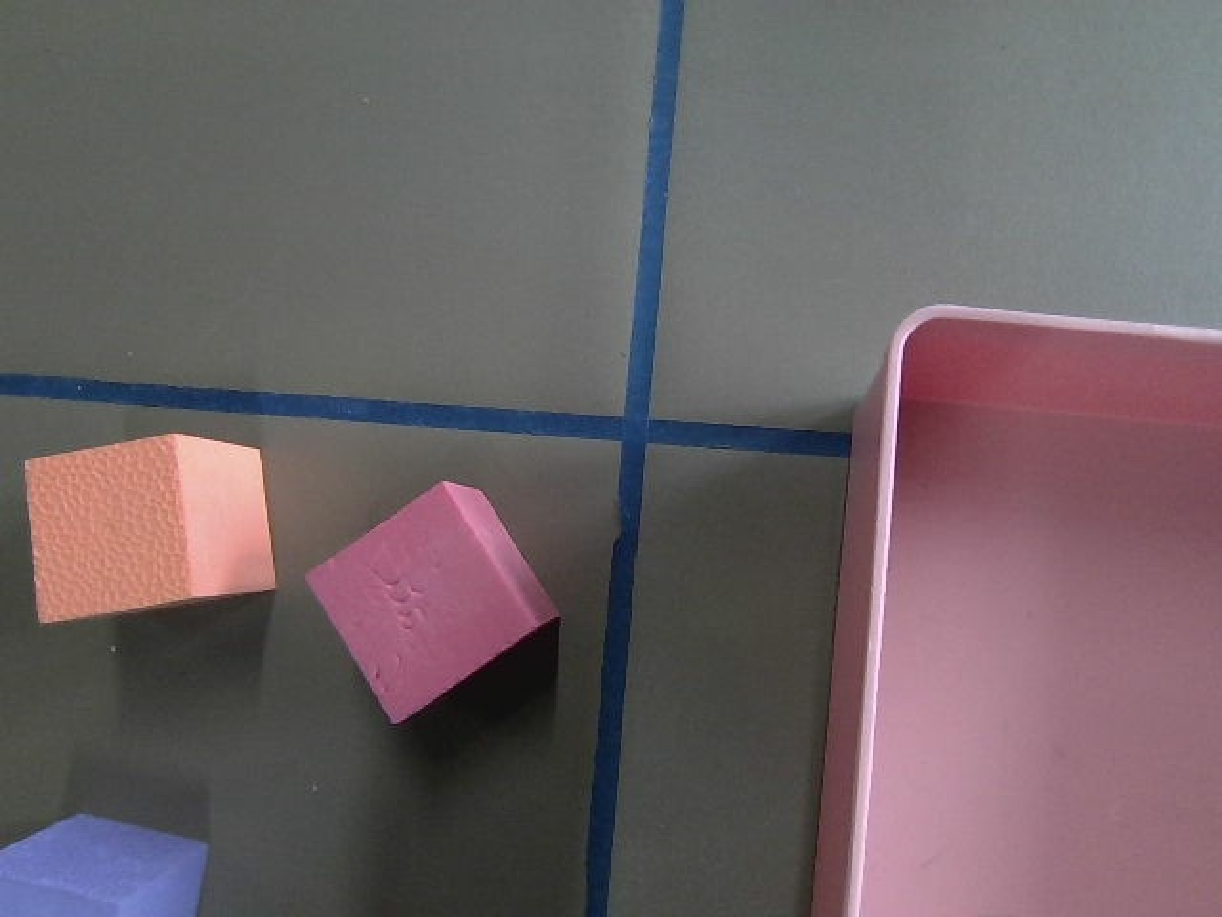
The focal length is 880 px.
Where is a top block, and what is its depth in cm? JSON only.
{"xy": [146, 524], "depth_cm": 31.5}
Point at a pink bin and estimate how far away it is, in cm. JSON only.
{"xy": [1024, 763], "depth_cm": 33.7}
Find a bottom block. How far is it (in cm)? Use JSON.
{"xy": [86, 868], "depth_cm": 32.5}
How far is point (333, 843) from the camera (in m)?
0.360
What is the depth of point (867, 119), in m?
0.366
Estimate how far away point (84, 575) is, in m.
0.315
